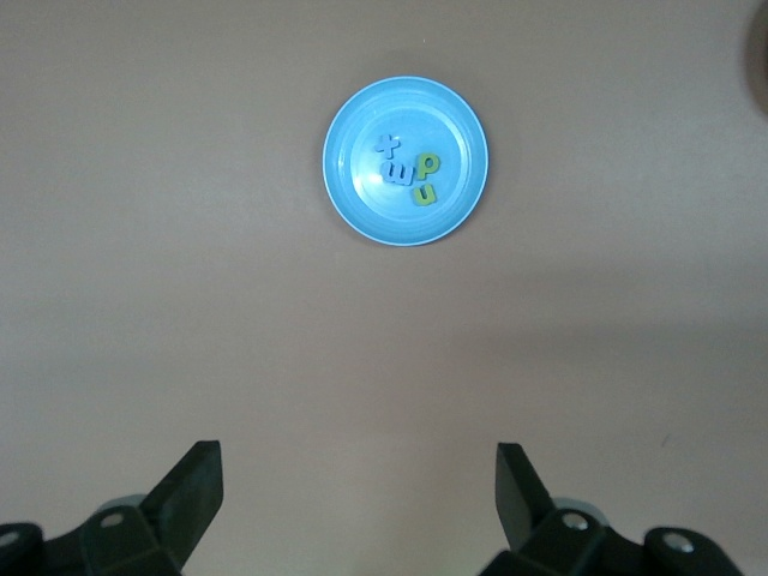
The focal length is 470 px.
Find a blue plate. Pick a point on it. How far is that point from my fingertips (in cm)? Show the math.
Where the fingertips would meet: pixel (358, 469), depth ≈ 16.4 cm
Blue plate: pixel (406, 149), depth ≈ 57.4 cm
Forward = object depth - fingertip depth = 57.4 - 16.4 = 41.0 cm
Right of the fingertips ≈ 3.3 cm
Down from the fingertips ≈ -24.0 cm
Distance = √(forward² + right² + down²) = √(41.0² + 3.3² + (-24.0)²) = 47.6 cm
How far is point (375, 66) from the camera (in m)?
0.568
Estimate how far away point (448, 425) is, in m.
0.628
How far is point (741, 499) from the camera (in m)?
0.617
